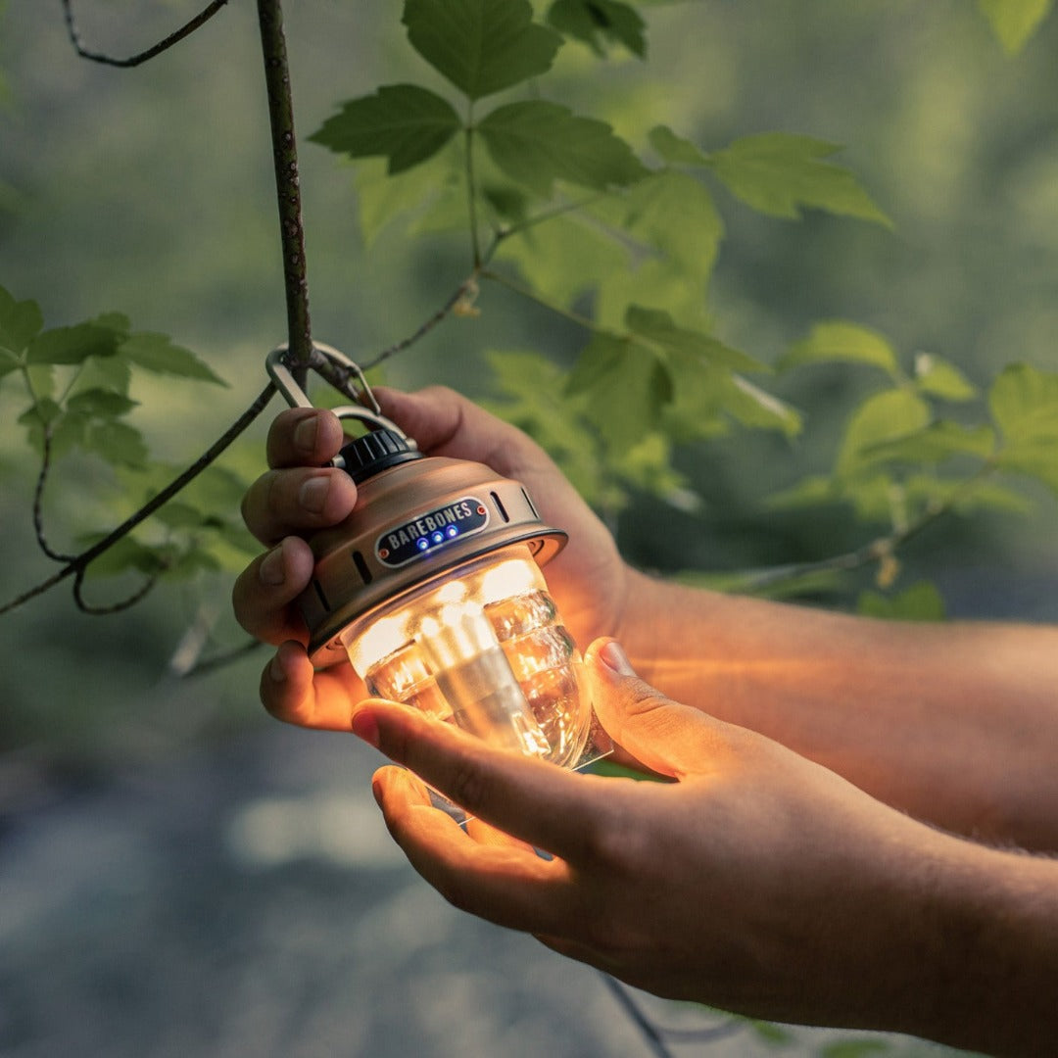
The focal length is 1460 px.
Judging from the image, the green leaf located at (792, 176) is about 6.4 cm long.
The span of the green leaf located at (792, 176) from edge to edge is 2.8 cm.
From the look of it, the silver carabiner is 44.5 cm from the camera.
